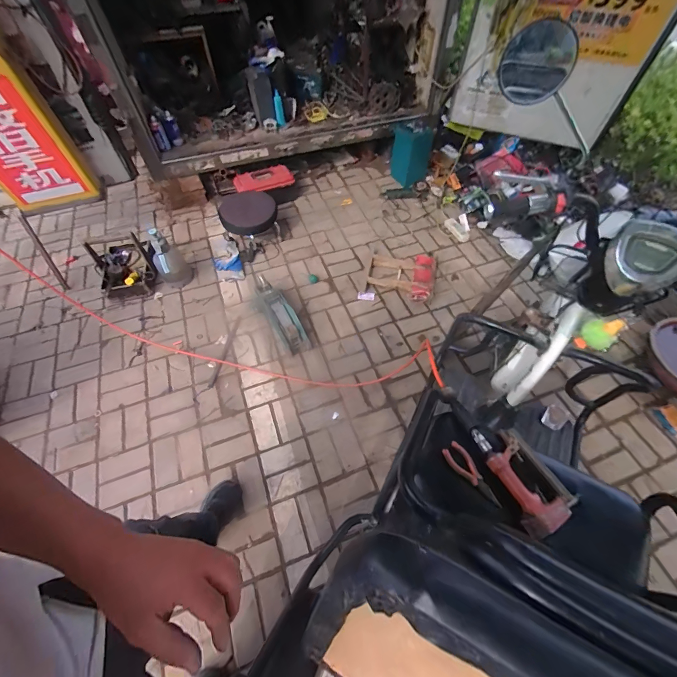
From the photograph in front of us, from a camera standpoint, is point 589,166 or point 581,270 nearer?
point 581,270

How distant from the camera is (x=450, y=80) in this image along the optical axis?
2.056 m

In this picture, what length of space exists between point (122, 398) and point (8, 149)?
1.175 meters

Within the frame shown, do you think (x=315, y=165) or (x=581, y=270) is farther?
(x=315, y=165)

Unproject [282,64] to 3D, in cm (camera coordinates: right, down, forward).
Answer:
(-31.9, -157.3, 191.5)

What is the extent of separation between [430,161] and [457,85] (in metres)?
0.441

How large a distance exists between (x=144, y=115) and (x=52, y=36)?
65.3 centimetres

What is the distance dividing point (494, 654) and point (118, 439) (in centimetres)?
148.5

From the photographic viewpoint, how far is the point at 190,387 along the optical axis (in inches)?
58.28

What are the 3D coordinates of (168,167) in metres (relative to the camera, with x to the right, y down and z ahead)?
(-1.011, -1.016, 1.983)

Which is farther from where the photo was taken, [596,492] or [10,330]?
[10,330]

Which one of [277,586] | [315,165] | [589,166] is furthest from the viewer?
[315,165]

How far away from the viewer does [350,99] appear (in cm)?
221.4

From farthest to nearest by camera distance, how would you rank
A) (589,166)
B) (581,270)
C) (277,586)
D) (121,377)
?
1. (589,166)
2. (121,377)
3. (277,586)
4. (581,270)

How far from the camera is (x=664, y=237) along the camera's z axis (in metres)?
0.635

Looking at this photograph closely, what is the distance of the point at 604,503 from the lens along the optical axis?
71.1cm

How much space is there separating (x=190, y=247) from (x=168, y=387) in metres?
0.916

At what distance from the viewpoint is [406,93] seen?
2177mm

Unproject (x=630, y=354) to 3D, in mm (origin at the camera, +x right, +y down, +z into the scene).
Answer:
(1343, 72, 1530)

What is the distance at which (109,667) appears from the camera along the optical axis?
21.51 inches

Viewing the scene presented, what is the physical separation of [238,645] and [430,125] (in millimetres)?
2832

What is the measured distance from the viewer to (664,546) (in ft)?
3.657

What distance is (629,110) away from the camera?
186.8 cm
